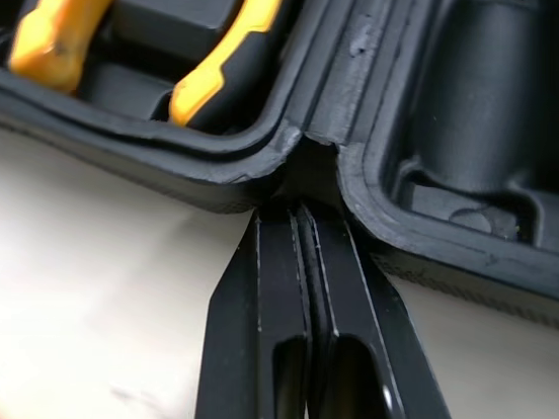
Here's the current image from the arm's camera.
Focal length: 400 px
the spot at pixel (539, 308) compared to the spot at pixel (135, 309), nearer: The spot at pixel (539, 308).
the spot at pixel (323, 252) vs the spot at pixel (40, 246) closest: The spot at pixel (323, 252).
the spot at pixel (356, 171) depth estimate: 2.7 inches.
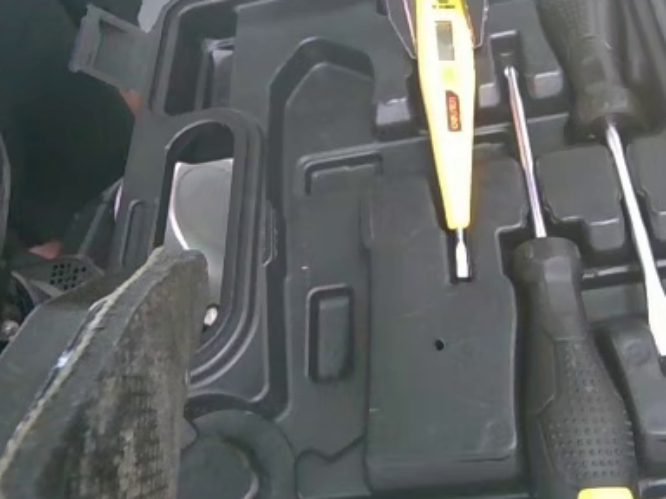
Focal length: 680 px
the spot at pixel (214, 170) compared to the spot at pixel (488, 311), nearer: The spot at pixel (488, 311).
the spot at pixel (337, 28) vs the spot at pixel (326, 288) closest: The spot at pixel (326, 288).
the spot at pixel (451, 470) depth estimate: 6.7 inches.
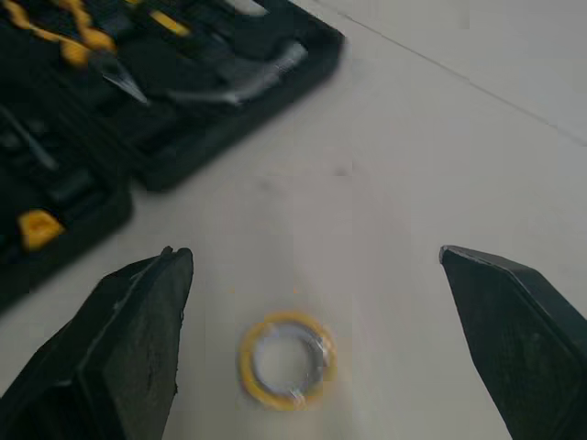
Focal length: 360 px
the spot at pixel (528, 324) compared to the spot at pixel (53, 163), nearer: The spot at pixel (528, 324).
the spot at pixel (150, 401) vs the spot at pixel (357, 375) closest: The spot at pixel (150, 401).
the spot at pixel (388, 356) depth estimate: 7.1 inches.
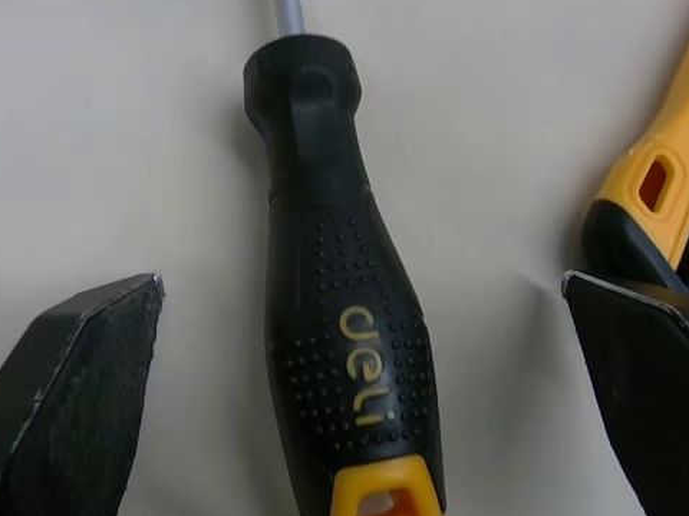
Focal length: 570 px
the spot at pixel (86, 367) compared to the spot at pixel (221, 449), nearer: The spot at pixel (86, 367).
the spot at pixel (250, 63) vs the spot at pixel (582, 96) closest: The spot at pixel (250, 63).
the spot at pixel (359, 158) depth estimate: 3.7 inches.
